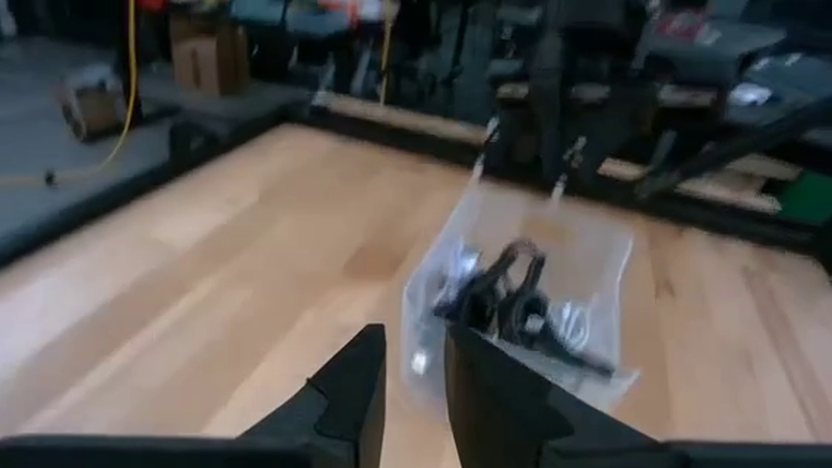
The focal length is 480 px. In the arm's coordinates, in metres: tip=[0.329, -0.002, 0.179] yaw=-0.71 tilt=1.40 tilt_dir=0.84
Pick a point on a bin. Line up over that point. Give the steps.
Bin: at (606, 255)
Spot straight below the gripper: below the image
Gap right in the image ≈ 0.217 m
Gap up in the image ≈ 0.284 m
Image right, in the arm's axes = (cos(yaw), sin(yaw)) = (cos(-0.71), sin(-0.71)) = (0.758, -0.652)
Image up, in the arm's axes = (-sin(yaw), cos(yaw)) = (0.652, 0.758)
Move = gap right × image right + gap up × image up = 0.217 × (0.758, -0.652) + 0.284 × (0.652, 0.758) = (0.350, 0.074) m
Target = tip + move = (0.329, -0.002) + (0.350, 0.074) = (0.679, 0.072) m
Distance to move = √(0.350² + 0.074²) = 0.358 m
Lined up before moving (within 0.02 m)? 0.358 ≥ 0.02, so no
